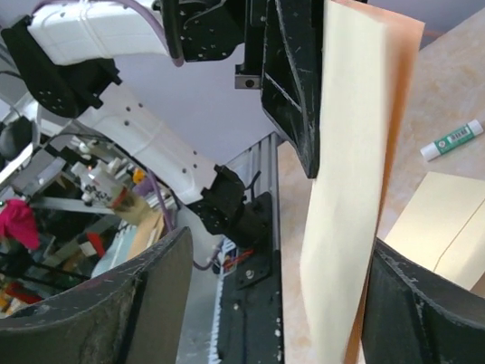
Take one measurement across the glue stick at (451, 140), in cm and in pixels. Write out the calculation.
Real span ≈ 8.1 cm
Edge pixels: (423, 156), (480, 125)
Span in pixels = √((480 − 423)² + (156 − 125)²) = 65 px
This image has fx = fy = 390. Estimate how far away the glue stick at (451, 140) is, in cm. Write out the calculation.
Distance from the camera = focal length × real span / span in pixels = 390 × 8.1 / 65 = 48.6 cm
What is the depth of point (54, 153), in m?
0.868
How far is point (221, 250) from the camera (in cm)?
72.6
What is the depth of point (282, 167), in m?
0.790
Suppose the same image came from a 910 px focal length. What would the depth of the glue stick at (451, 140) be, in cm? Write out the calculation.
Distance from the camera = focal length × real span / span in pixels = 910 × 8.1 / 65 = 113.4 cm
